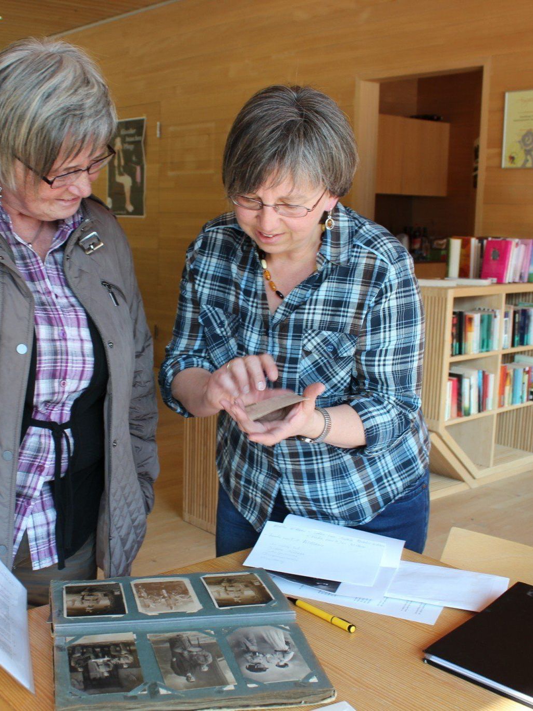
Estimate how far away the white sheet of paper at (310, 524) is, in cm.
150.0
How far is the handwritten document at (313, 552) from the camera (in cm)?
141.5
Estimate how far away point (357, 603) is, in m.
1.284
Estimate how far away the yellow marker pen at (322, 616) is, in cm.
123.1
